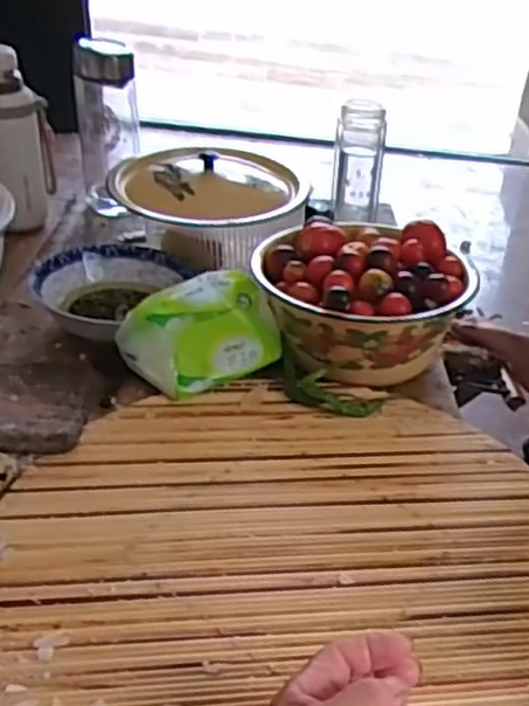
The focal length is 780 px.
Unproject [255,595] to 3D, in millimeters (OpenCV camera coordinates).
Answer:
(-7, 175, 545)

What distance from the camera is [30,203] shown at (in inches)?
44.68

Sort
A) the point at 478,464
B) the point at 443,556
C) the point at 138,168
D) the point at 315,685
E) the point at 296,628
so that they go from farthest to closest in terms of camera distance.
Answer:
1. the point at 138,168
2. the point at 478,464
3. the point at 443,556
4. the point at 296,628
5. the point at 315,685

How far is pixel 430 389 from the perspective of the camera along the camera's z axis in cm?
82.7

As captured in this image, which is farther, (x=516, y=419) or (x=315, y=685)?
(x=516, y=419)

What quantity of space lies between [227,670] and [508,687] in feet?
0.615

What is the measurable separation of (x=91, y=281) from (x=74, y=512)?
15.76 inches

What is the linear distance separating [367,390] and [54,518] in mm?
328

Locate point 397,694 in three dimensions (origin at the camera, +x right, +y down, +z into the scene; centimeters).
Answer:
(6.7, 17.3, 37.1)

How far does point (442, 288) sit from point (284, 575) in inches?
14.16

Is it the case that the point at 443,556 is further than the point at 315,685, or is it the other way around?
the point at 443,556

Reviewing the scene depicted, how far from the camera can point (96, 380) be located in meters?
0.815

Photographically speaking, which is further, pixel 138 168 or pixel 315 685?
pixel 138 168

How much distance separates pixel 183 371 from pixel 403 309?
8.75 inches

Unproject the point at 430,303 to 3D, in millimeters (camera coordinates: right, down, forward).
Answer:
(167, -48, 777)

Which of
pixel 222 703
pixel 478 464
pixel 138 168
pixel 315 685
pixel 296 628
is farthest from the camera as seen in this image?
pixel 138 168

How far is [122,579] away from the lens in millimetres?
562

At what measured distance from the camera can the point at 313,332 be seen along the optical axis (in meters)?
0.779

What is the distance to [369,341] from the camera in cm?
76.0

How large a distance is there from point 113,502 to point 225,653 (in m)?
0.190

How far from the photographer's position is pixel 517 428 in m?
1.657

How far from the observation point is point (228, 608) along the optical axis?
0.535 metres

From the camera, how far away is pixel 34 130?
1.115m
